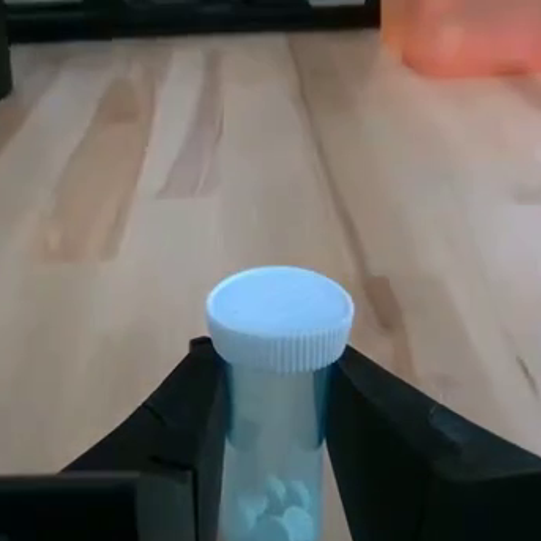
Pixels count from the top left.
- breadth of the white cap located at (278, 306) (m): 0.024
